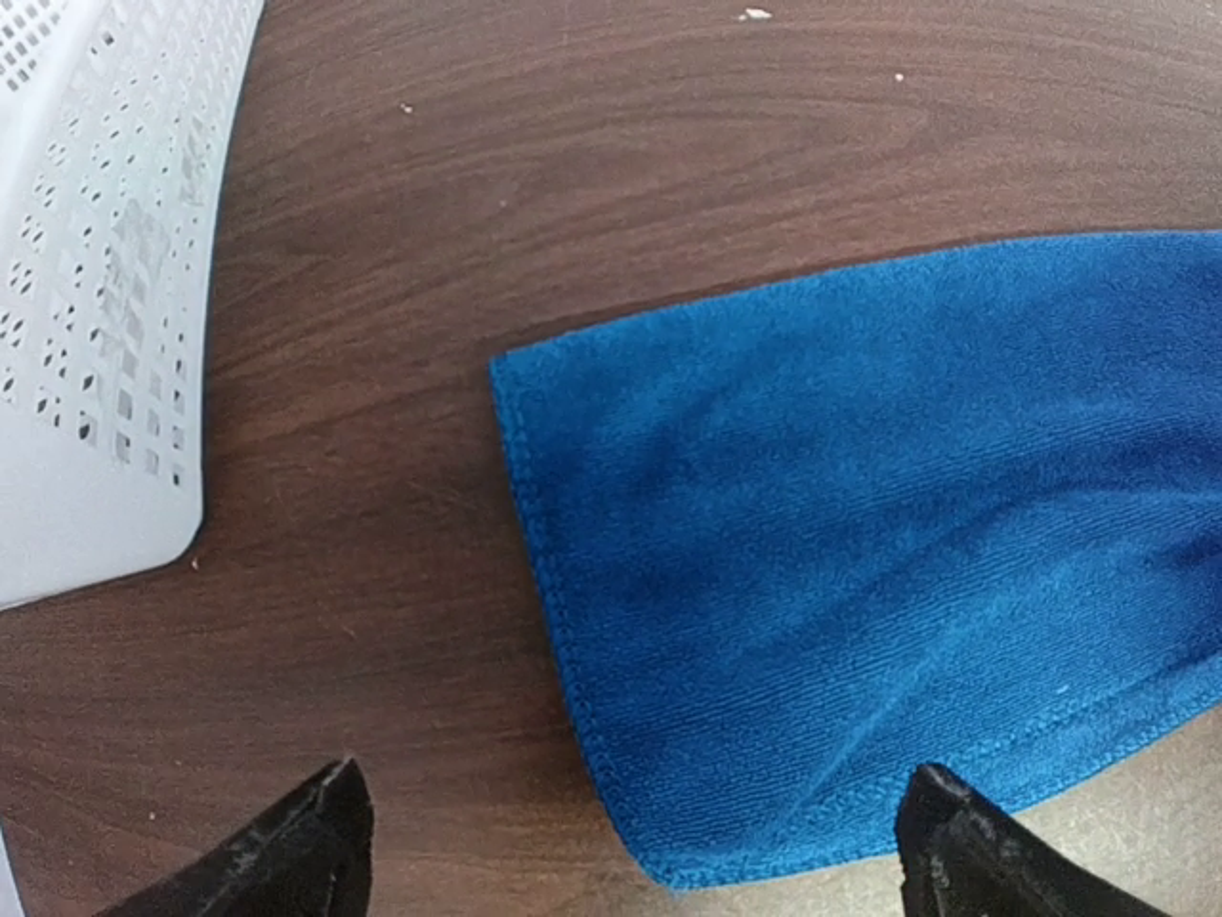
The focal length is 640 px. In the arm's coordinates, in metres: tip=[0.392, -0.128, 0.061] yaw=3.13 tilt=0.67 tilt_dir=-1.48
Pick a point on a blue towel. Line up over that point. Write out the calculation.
Blue towel: pixel (863, 524)
Where the gripper would land: (650, 760)
Error right in the image: about 0.050 m
Error up in the image: about 0.053 m
Image right, in the arm's axes = (cos(yaw), sin(yaw)) = (cos(3.13), sin(3.13)) = (-1.000, 0.012)
Image up, in the arm's axes = (-sin(yaw), cos(yaw)) = (-0.012, -1.000)
Move = error right * image right + error up * image up = 0.050 * (-1.000, 0.012) + 0.053 * (-0.012, -1.000) = (-0.051, -0.052) m
New position = tip + move = (0.392, -0.128) + (-0.051, -0.052) = (0.341, -0.180) m
Length of the move = sqrt((-0.051)^2 + (-0.052)^2) = 0.073 m
Lined up already (within 0.02 m)? 0.073 >= 0.02, so no
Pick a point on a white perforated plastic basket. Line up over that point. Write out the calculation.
White perforated plastic basket: pixel (134, 277)
Where the gripper would land: (650, 760)
Error right in the image: about -0.125 m
Error up in the image: about 0.107 m
Image right, in the arm's axes = (cos(yaw), sin(yaw)) = (cos(3.13), sin(3.13)) = (-1.000, 0.012)
Image up, in the arm's axes = (-sin(yaw), cos(yaw)) = (-0.012, -1.000)
Move = error right * image right + error up * image up = -0.125 * (-1.000, 0.012) + 0.107 * (-0.012, -1.000) = (0.124, -0.108) m
New position = tip + move = (0.392, -0.128) + (0.124, -0.108) = (0.516, -0.236) m
Length of the move = sqrt(0.124^2 + (-0.108)^2) = 0.164 m
Lined up already (within 0.02 m)? 0.164 >= 0.02, so no
